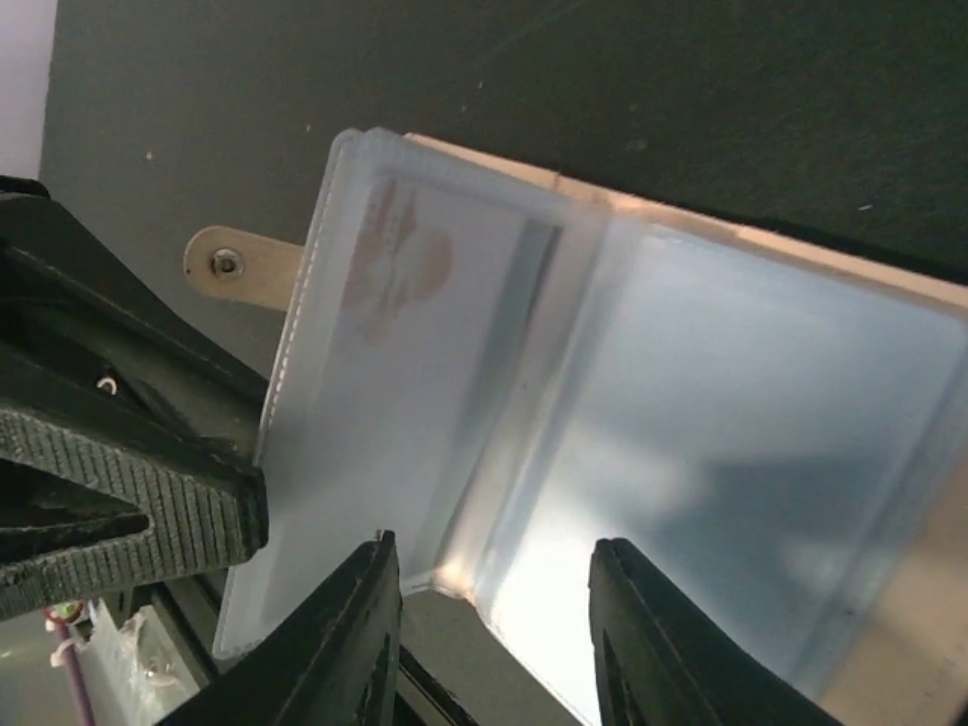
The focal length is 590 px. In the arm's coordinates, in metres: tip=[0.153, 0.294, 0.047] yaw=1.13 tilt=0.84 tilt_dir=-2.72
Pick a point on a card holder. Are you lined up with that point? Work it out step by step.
Card holder: pixel (726, 439)
Where the gripper would land, going straight down: (608, 532)
Error right in the image ≈ 0.024 m
Error up in the image ≈ 0.020 m
Image right, in the arm's axes = (cos(yaw), sin(yaw)) = (cos(1.13), sin(1.13)) = (0.427, 0.904)
Image up, in the arm's axes = (-sin(yaw), cos(yaw)) = (-0.904, 0.427)
Move = error right × image right + error up × image up = 0.024 × (0.427, 0.904) + 0.020 × (-0.904, 0.427) = (-0.008, 0.030) m
New position = tip + move = (0.153, 0.294) + (-0.008, 0.030) = (0.145, 0.324) m
Length of the move = √((-0.008)² + 0.030²) = 0.031 m
Lined up (within 0.02 m)? 0.031 ≥ 0.02, so no
